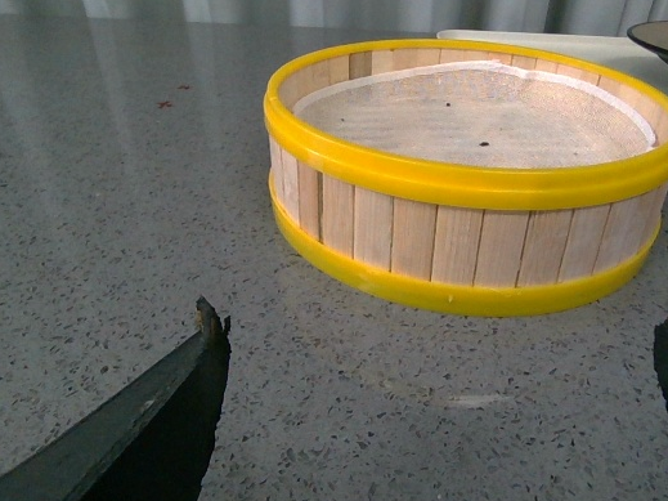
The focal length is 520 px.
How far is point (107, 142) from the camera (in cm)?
35.2
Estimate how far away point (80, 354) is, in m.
0.190
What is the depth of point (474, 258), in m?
0.205
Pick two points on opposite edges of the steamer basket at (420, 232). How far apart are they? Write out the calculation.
Actual size ≈ 17.8 cm
Edges: (272, 162), (665, 193)
Apparent size = √((665 - 272)² + (193 - 162)²) = 394 px
